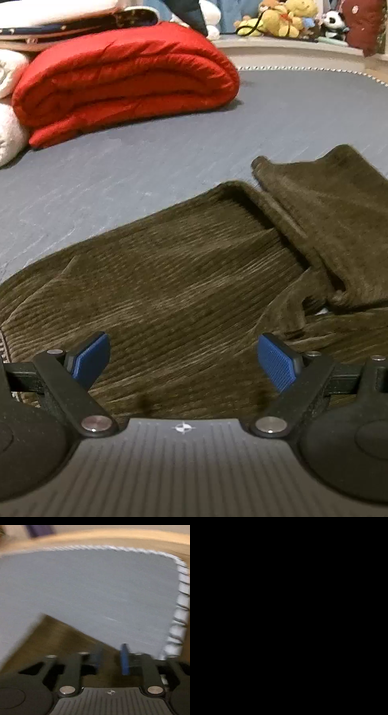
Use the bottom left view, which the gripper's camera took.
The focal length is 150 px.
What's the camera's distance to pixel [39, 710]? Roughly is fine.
5 cm.
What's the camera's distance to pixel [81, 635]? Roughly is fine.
23 cm.
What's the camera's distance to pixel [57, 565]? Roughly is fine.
45 cm.
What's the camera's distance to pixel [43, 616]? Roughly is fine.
30 cm.
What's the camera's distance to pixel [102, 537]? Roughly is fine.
40 cm.
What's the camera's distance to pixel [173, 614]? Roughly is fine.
20 cm.
